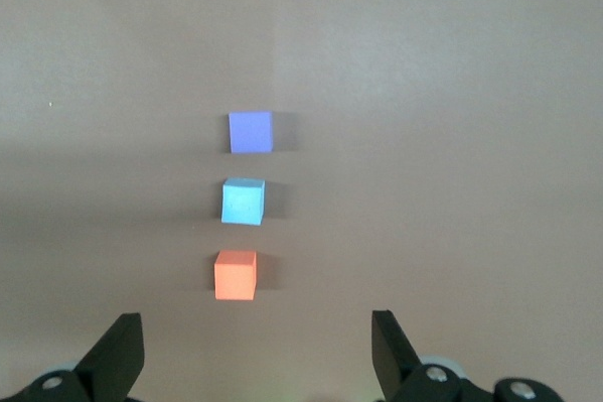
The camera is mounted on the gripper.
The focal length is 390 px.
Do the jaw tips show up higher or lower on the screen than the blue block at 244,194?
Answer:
lower
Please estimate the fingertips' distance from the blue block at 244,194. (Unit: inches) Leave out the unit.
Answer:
17.2
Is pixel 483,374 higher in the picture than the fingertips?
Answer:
no
